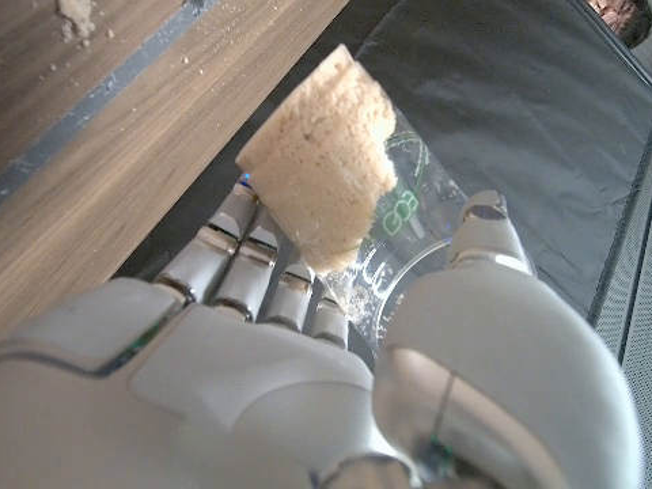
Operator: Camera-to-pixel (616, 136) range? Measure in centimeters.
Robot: 87.7 cm
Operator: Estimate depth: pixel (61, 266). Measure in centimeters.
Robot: 26.6 cm
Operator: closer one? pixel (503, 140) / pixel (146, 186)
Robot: Pixel (146, 186)
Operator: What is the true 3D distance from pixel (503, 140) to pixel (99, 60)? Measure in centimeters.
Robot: 78.7 cm
